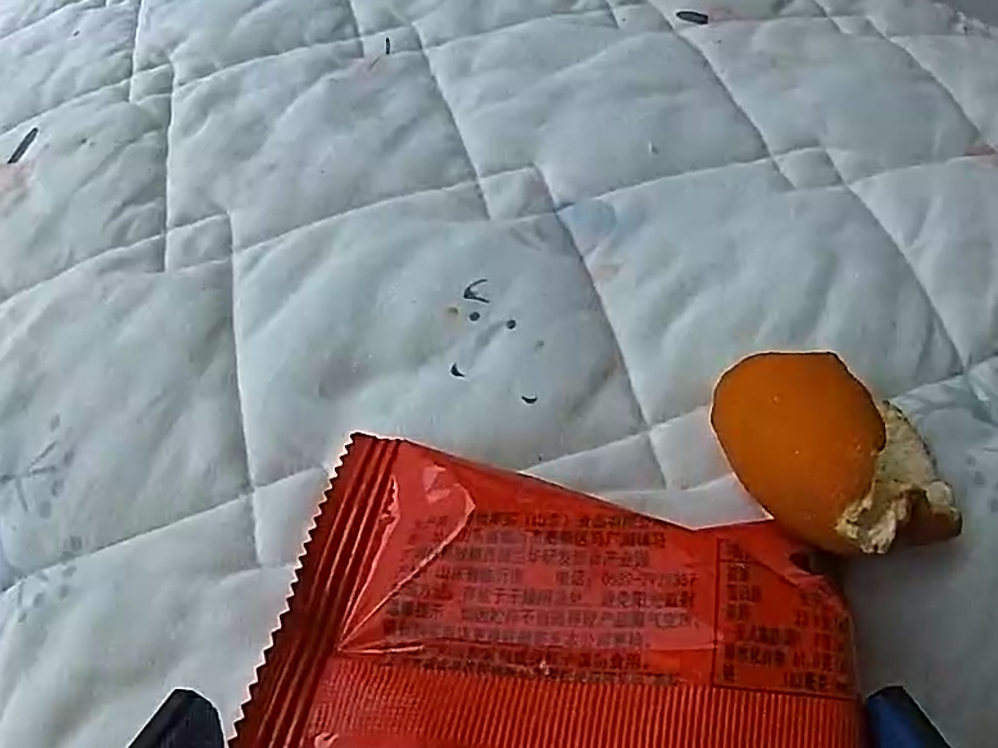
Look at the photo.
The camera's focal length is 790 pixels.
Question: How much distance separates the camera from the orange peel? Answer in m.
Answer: 0.113

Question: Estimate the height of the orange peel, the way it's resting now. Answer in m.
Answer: 0.033

